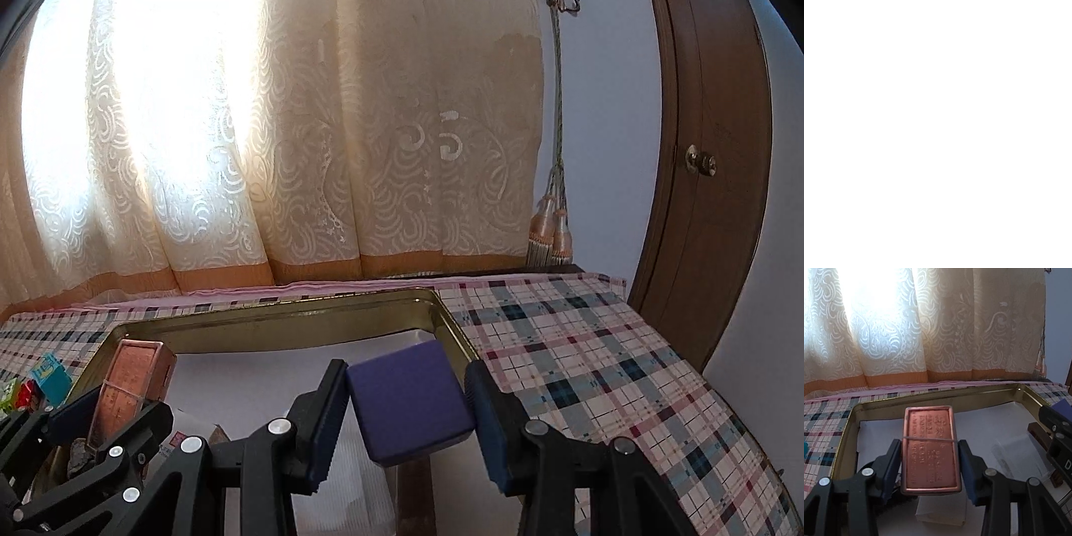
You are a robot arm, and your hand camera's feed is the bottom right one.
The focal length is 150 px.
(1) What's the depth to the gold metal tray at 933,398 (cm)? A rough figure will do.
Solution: 22 cm
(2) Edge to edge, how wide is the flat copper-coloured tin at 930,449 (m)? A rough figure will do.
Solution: 0.04 m
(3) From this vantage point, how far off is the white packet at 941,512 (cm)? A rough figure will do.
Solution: 10 cm
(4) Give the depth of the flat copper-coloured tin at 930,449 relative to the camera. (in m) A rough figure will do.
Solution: 0.11 m
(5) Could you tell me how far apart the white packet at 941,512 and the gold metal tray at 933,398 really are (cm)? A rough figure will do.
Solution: 16 cm
